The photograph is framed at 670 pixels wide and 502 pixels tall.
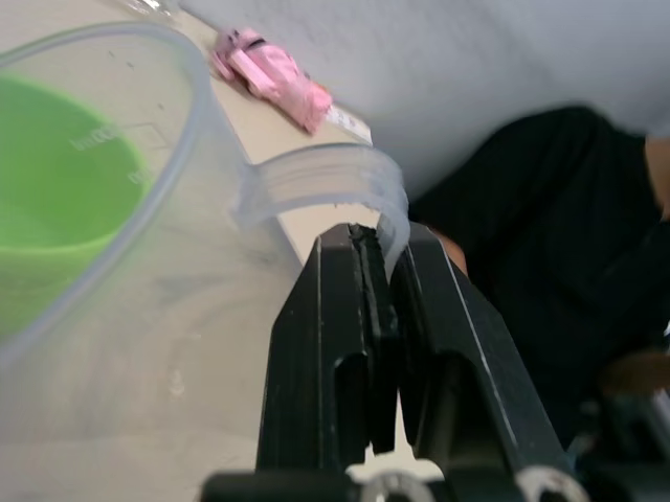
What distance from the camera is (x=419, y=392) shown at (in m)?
0.062

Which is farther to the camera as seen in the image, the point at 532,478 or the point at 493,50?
the point at 493,50

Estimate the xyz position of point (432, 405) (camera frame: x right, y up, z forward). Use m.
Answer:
(0.015, -0.024, 0.062)

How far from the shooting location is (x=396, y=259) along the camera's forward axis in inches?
2.82

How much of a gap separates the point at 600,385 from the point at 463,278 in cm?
93.4

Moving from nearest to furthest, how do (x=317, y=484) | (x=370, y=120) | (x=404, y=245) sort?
(x=317, y=484)
(x=404, y=245)
(x=370, y=120)

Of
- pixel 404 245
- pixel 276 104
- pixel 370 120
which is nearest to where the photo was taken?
pixel 404 245

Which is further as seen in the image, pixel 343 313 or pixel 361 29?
pixel 361 29

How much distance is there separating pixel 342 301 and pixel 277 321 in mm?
10

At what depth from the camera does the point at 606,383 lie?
79.5 centimetres

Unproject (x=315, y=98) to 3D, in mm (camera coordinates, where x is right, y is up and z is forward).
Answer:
(-25, 195, 535)

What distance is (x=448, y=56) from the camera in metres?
0.708

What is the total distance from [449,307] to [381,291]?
0.011 m

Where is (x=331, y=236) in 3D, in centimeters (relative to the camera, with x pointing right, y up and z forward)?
(-0.1, 0.2, 7.6)

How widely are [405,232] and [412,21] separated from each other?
27.18 inches

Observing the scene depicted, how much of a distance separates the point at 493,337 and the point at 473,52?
0.769 metres

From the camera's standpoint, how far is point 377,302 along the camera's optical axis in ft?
0.212

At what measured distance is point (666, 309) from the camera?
2.520ft

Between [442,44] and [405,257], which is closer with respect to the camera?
[405,257]

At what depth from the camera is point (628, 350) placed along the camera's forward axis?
799mm

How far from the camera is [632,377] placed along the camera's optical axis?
0.762 meters

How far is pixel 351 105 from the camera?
0.751 metres
